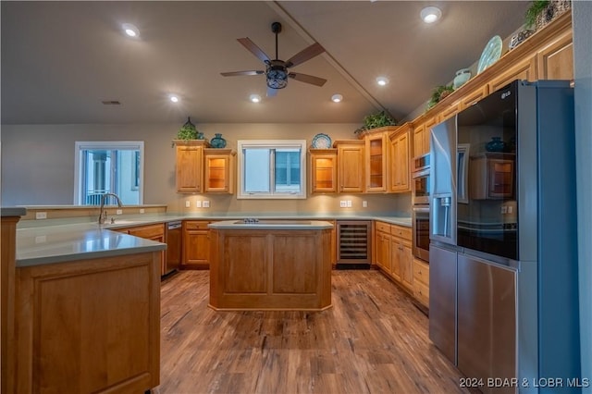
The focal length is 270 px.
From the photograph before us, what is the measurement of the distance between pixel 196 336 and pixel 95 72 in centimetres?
430

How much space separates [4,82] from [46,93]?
54cm

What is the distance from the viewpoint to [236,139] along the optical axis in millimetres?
5430

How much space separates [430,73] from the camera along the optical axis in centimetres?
355

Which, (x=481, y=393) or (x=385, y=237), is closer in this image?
(x=481, y=393)

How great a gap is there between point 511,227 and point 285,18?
128 inches

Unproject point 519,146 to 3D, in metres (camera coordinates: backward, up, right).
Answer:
(-1.33, 0.25, 1.11)

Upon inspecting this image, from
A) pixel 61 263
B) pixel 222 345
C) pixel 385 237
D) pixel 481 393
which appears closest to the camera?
pixel 61 263

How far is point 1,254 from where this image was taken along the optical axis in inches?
45.4

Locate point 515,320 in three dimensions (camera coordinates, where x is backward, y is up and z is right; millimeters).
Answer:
(-1334, -613, 1091)

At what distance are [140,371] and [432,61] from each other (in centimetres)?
413

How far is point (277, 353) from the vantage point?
2082 millimetres

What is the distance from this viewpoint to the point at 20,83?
4.46 metres

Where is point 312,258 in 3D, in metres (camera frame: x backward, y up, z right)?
(-2.88, -0.66, 0.17)

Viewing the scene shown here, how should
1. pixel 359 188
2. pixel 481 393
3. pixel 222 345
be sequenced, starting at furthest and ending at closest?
pixel 359 188, pixel 222 345, pixel 481 393

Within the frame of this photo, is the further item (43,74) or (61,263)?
(43,74)

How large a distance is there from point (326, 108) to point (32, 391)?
488 cm

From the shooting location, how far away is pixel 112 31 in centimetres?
350

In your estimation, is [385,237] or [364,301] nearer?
[364,301]

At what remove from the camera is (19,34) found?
3619 mm

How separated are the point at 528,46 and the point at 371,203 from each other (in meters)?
3.72

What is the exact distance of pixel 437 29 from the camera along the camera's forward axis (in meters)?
2.85

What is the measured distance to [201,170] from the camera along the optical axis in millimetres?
4988
